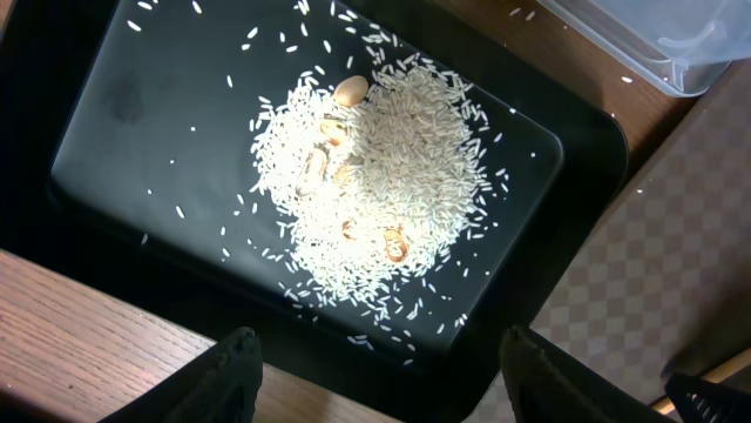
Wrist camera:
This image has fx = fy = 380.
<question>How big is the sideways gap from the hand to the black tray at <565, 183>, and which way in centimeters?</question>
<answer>right 10.7 cm</answer>
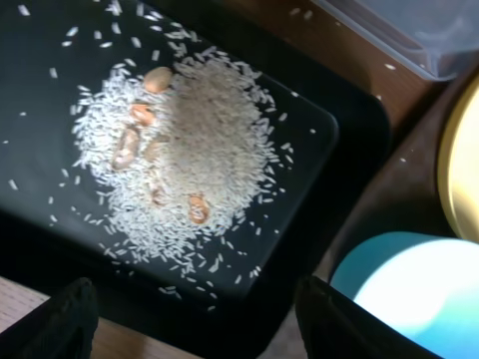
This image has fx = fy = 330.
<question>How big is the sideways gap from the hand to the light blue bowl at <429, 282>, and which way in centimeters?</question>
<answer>right 18.5 cm</answer>
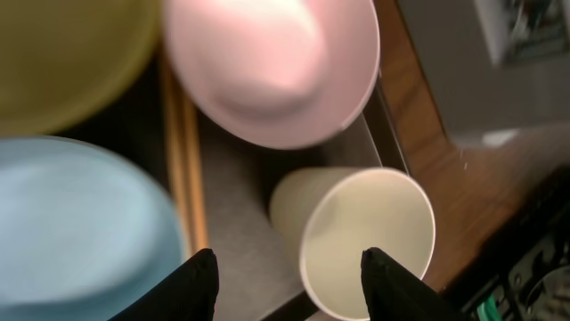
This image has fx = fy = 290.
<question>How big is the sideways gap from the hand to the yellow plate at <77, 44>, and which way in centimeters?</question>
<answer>left 11.6 cm</answer>
